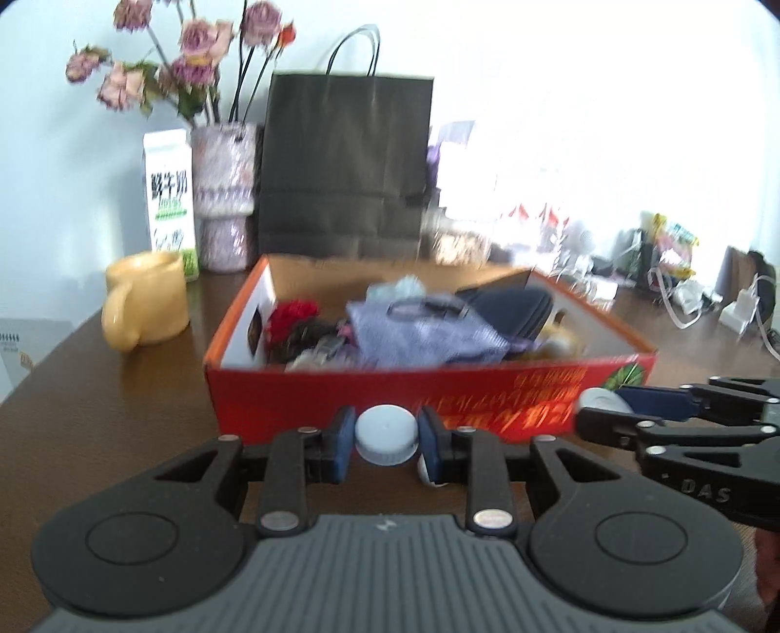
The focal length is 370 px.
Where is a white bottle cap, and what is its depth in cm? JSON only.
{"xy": [386, 435], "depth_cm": 12.6}
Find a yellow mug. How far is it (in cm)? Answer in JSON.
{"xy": [144, 298], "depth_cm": 30.6}
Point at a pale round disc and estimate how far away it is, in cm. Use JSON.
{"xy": [602, 400], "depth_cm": 17.6}
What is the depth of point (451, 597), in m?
0.041
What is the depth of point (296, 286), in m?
0.399
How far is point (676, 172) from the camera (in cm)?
66.9
